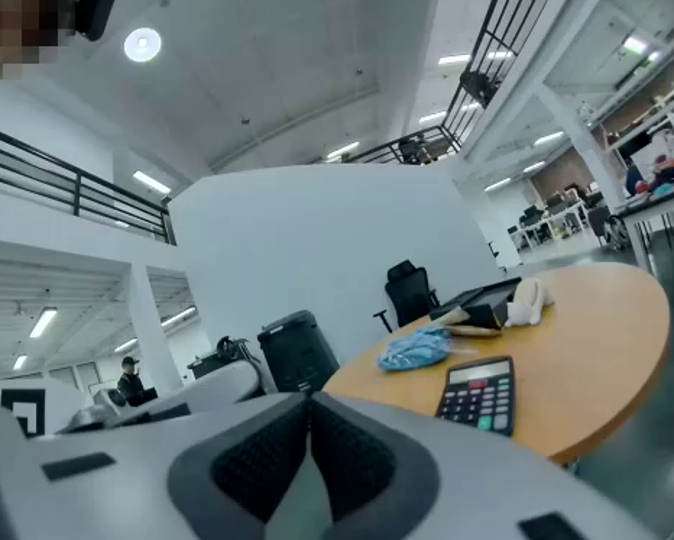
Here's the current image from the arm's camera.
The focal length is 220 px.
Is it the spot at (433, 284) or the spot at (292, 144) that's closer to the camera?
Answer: spot at (433, 284)
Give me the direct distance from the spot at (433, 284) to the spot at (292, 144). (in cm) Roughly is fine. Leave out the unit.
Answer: 592
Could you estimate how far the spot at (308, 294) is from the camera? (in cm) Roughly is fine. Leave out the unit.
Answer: 272
